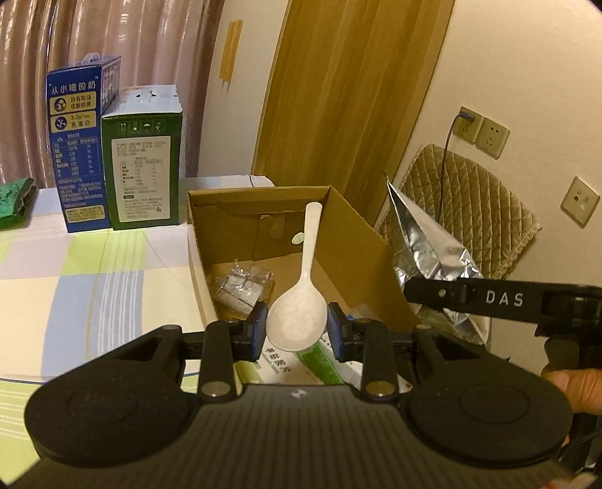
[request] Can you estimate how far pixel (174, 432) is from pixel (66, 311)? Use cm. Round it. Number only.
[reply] 37
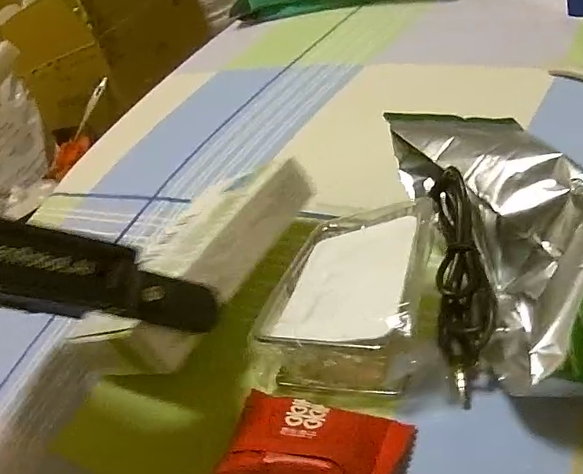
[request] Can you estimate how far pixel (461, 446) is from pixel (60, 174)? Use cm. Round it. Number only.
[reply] 102
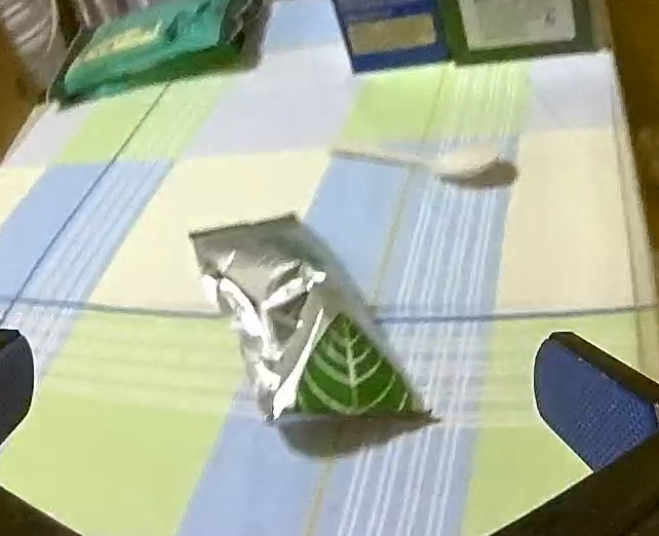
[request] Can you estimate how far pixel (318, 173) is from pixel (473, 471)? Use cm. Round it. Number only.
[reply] 29
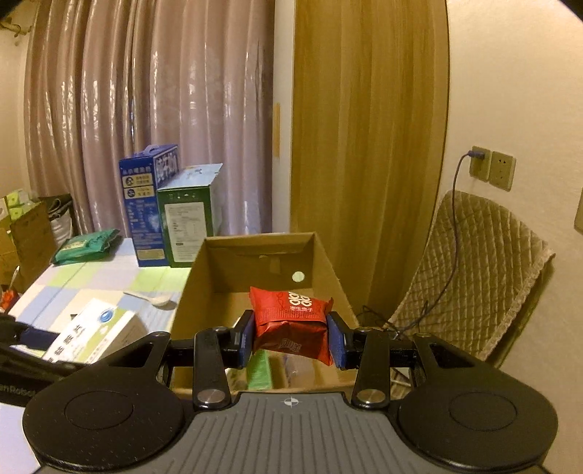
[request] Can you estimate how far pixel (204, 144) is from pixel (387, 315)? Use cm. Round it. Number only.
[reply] 129
